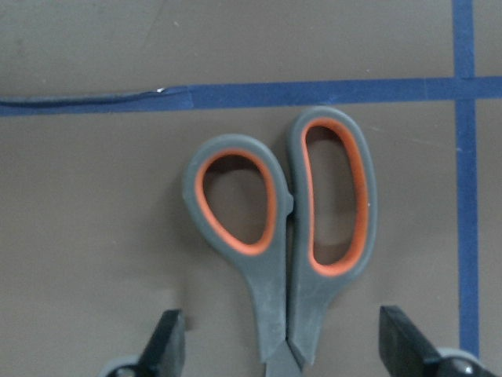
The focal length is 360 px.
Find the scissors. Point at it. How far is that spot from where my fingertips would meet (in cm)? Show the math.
Where the fingertips would meet: at (279, 321), depth ~ 16.0 cm
Scissors: at (290, 308), depth ~ 14.9 cm
Forward = object depth - fingertip depth = 14.9 - 16.0 = -1.1 cm
Right of the fingertips ~ 0.4 cm
Down from the fingertips ~ -0.9 cm
Straight-line distance = sqrt(forward**2 + right**2 + down**2) = sqrt((-1.1)**2 + 0.4**2 + (-0.9)**2) = 1.5 cm
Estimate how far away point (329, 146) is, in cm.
15.6
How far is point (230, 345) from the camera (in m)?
0.157
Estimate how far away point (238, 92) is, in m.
0.151
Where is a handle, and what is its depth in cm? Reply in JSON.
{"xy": [316, 282], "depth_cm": 14.8}
